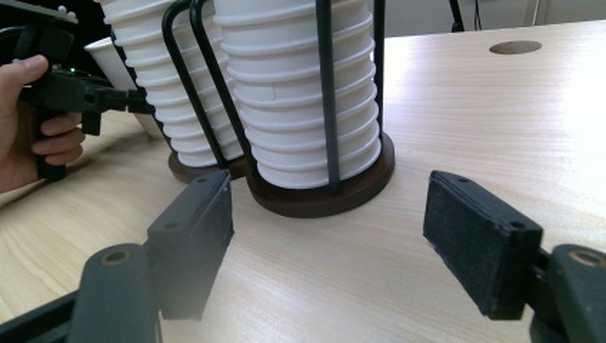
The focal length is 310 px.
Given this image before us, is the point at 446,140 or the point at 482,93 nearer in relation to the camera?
the point at 446,140

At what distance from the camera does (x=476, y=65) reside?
33.2cm

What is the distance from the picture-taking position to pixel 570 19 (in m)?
1.165

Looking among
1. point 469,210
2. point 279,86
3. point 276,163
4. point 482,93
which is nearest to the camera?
point 469,210

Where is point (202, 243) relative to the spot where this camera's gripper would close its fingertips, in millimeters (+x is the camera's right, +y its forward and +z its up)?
(-33, -36, -11)

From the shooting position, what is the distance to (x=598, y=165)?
0.176 m

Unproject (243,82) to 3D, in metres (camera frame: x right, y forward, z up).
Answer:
(-0.032, 0.170, 0.049)

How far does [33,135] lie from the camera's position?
30.7cm

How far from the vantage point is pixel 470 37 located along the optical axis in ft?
1.346

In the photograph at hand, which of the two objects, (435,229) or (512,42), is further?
(512,42)

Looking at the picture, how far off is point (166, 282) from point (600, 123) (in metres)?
0.272

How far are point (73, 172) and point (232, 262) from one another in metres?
0.265

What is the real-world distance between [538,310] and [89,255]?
0.805 ft

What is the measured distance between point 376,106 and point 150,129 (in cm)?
27.1

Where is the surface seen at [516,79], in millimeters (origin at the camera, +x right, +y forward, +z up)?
(198, 285, 85)

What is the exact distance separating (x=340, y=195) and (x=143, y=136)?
29.1 cm

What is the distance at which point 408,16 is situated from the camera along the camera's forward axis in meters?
1.433

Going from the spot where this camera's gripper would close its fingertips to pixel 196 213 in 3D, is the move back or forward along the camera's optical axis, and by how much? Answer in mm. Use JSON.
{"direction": "back", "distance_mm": 37}

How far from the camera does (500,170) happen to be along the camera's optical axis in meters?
0.190

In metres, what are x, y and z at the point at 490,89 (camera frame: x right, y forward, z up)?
(0.170, 0.279, 0.074)

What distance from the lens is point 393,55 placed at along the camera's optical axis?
42.2cm

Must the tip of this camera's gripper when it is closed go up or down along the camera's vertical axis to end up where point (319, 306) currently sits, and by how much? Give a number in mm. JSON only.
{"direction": "down", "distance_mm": 56}

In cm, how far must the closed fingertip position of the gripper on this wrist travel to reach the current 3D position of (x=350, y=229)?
7.3

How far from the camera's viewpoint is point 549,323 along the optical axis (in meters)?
0.062

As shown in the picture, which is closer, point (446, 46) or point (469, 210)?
point (469, 210)

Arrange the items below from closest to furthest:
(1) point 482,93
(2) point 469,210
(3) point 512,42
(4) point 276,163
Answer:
(2) point 469,210 < (4) point 276,163 < (1) point 482,93 < (3) point 512,42

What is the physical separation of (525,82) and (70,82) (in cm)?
40.5
